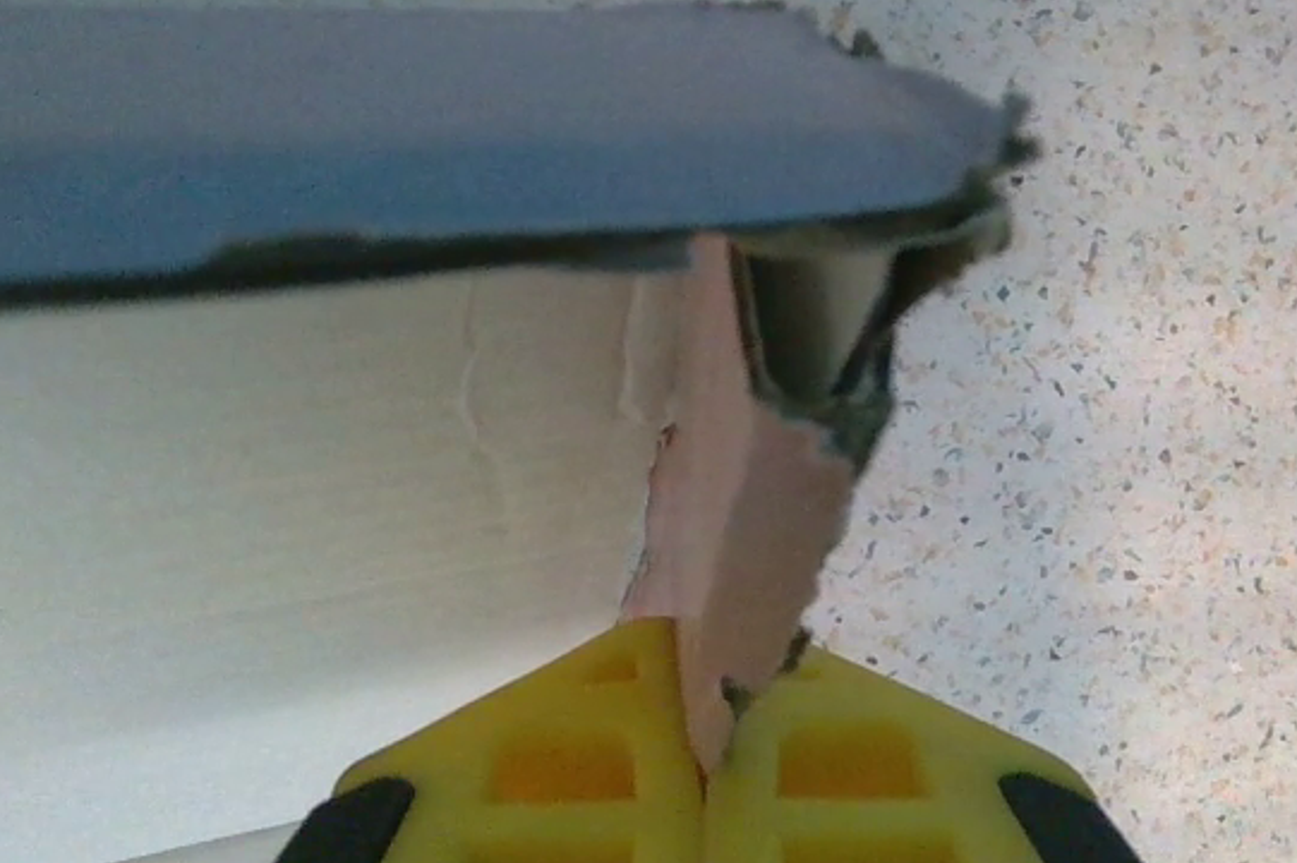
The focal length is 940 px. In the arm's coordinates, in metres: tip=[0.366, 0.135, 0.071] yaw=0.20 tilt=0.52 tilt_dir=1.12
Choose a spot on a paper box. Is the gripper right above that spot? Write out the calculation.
Paper box: pixel (327, 312)
Where the gripper would land: (584, 537)
Error right in the image ≈ -0.036 m
Error up in the image ≈ 0.035 m
Image right, in the arm's axes = (cos(yaw), sin(yaw)) = (cos(0.20), sin(0.20)) = (0.980, 0.199)
Image up, in the arm's axes = (-sin(yaw), cos(yaw)) = (-0.199, 0.980)
Move = error right × image right + error up × image up = -0.036 × (0.980, 0.199) + 0.035 × (-0.199, 0.980) = (-0.042, 0.027) m
New position = tip + move = (0.366, 0.135) + (-0.042, 0.027) = (0.324, 0.162) m
Distance to move = √((-0.042)² + 0.027²) = 0.050 m
Lined up (within 0.02 m)? 0.050 ≥ 0.02, so no
